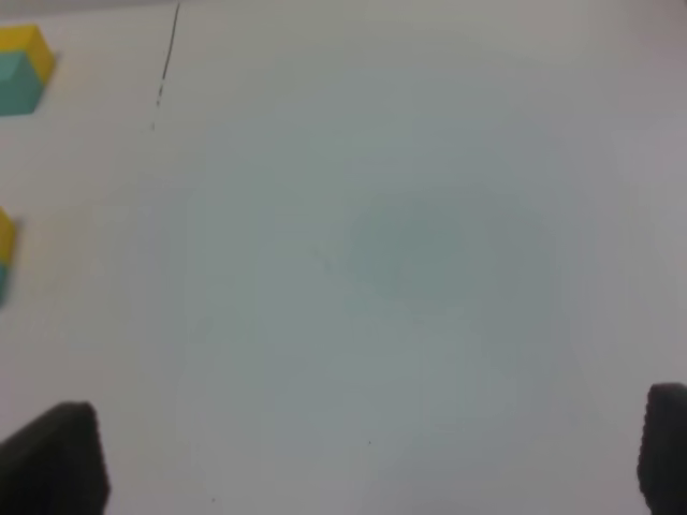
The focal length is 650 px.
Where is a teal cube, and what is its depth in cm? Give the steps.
Location: (19, 83)
Edges: (21, 52), (21, 114)
Size in the image = 114 - 52 = 62 px
True size ≈ 5.1 cm
Distance = focal length × true size / size in the image = 650 × 5.1 / 62 = 53.5 cm
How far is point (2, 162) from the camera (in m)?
0.527
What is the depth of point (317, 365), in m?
0.395
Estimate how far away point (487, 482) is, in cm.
34.5
